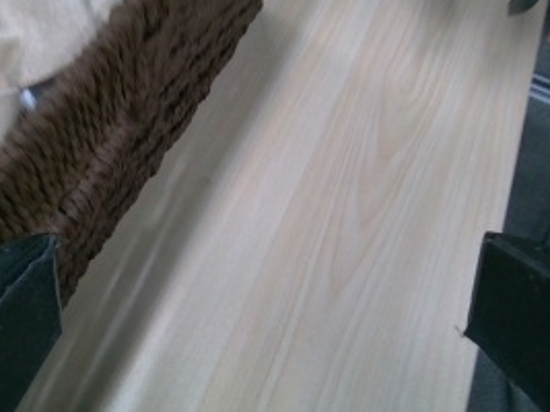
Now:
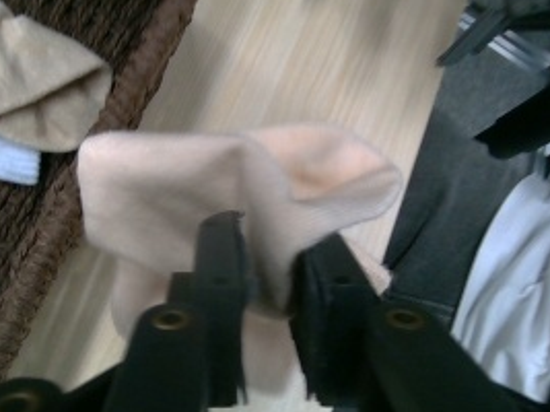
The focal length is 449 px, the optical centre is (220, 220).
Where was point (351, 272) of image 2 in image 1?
on the gripper
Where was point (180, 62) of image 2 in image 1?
[253, 42]
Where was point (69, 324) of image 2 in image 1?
[137, 276]
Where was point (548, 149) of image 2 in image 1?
out of view
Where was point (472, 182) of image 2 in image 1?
out of view
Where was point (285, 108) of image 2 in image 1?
[363, 80]
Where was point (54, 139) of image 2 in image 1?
hidden
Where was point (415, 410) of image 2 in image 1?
on the gripper
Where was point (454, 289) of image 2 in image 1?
out of view
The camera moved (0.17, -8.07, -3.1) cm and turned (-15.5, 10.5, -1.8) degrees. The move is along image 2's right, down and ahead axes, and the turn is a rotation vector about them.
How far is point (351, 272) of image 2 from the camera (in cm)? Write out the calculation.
In image 1: it moves with the camera, so can't triangulate
Depth by eye ≈ 8.2 cm
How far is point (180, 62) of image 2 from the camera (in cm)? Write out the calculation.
In image 1: (253, 42)
Lens distortion: small
With the camera's turn undone = (253, 42) rotated by (15.5, -10.5, 1.8) degrees = (177, -121)
Shift in y = -121 - 62 = -183 px
Pixels from centre = -121 - 220 = -341 px
Depth = (focal length * move down - pixels from centre * move ahead) / shift = (449 * (-8.07) - (-341) * (-3.1)) / (-183) = (-3623.43 - 1057.1) / (-183) = -4680.53 / (-183) = 25.6 cm
